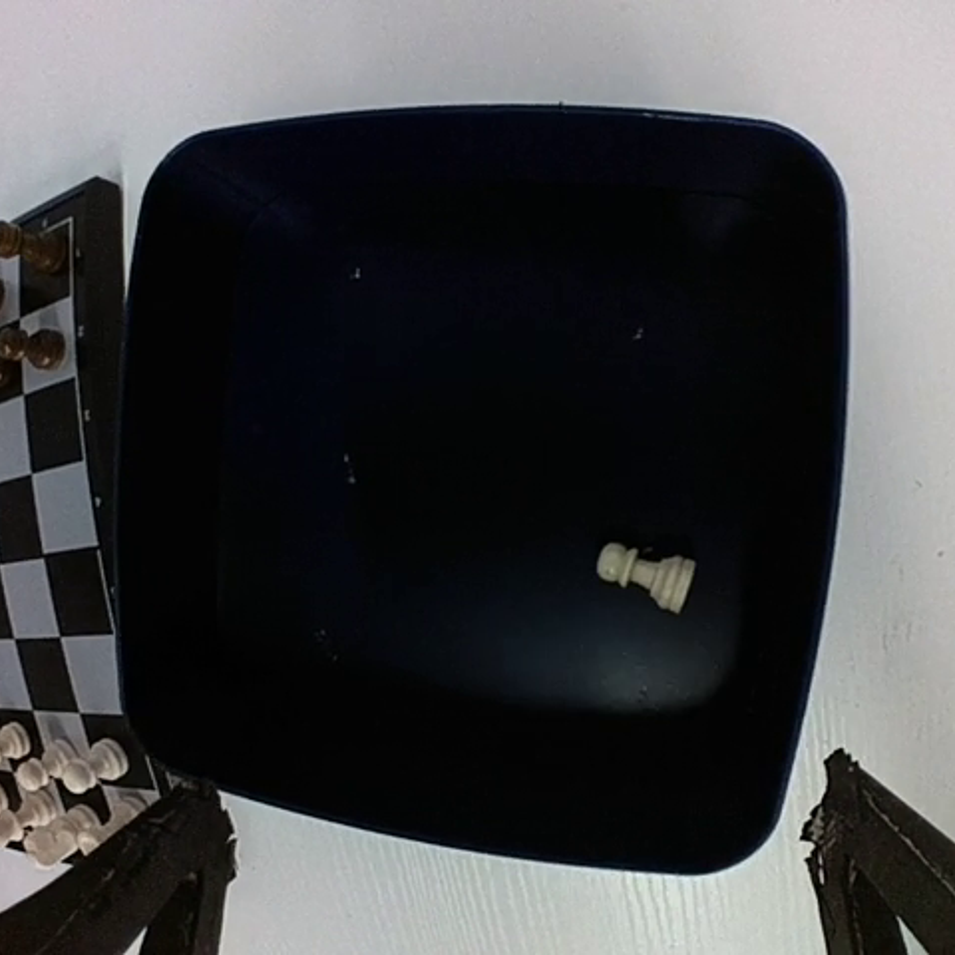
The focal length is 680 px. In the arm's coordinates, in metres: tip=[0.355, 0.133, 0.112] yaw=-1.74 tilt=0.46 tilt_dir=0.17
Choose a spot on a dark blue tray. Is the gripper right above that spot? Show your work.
Dark blue tray: at (452, 349)
Going straight down, the gripper lands at: (577, 638)
Gap right in the image ≈ -0.036 m
Gap up in the image ≈ 0.088 m
Image right, in the arm's axes = (cos(yaw), sin(yaw)) = (cos(-1.74), sin(-1.74)) = (-0.168, -0.986)
Image up, in the arm's axes = (-sin(yaw), cos(yaw)) = (0.986, -0.168)
Move = gap right × image right + gap up × image up = -0.036 × (-0.168, -0.986) + 0.088 × (0.986, -0.168) = (0.093, 0.021) m
Target = tip + move = (0.355, 0.133) + (0.093, 0.021) = (0.448, 0.154) m
Length of the move = √(0.093² + 0.021²) = 0.095 m
Lined up (within 0.02 m)? 0.095 ≥ 0.02, so no
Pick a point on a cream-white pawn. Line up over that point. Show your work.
Cream-white pawn: at (669, 575)
Going straight down, the gripper lands at: (577, 638)
Gap right in the image ≈ 0.028 m
Gap up in the image ≈ 0.021 m
Image right, in the arm's axes = (cos(yaw), sin(yaw)) = (cos(-1.74), sin(-1.74)) = (-0.168, -0.986)
Image up, in the arm's axes = (-sin(yaw), cos(yaw)) = (0.986, -0.168)
Move = gap right × image right + gap up × image up = 0.028 × (-0.168, -0.986) + 0.021 × (0.986, -0.168) = (0.016, -0.031) m
Target = tip + move = (0.355, 0.133) + (0.016, -0.031) = (0.371, 0.102) m
Length of the move = √(0.016² + (-0.031)²) = 0.035 m
Lined up to begin with (within 0.02 m)? 0.035 ≥ 0.02, so no
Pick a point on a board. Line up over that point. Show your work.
Board: at (6, 631)
Going straight down, the gripper lands at: (577, 638)
Gap right in the image ≈ -0.234 m
Gap up in the image ≈ -0.013 m
Image right, in the arm's axes = (cos(yaw), sin(yaw)) = (cos(-1.74), sin(-1.74)) = (-0.168, -0.986)
Image up, in the arm's axes = (-sin(yaw), cos(yaw)) = (0.986, -0.168)
Move = gap right × image right + gap up × image up = -0.234 × (-0.168, -0.986) + (-0.013) × (0.986, -0.168) = (0.026, 0.233) m
Target = tip + move = (0.355, 0.133) + (0.026, 0.233) = (0.381, 0.366) m
Length of the move = √(0.026² + 0.233²) = 0.234 m
Lined up to begin with (within 0.02 m)? 0.234 ≥ 0.02, so no
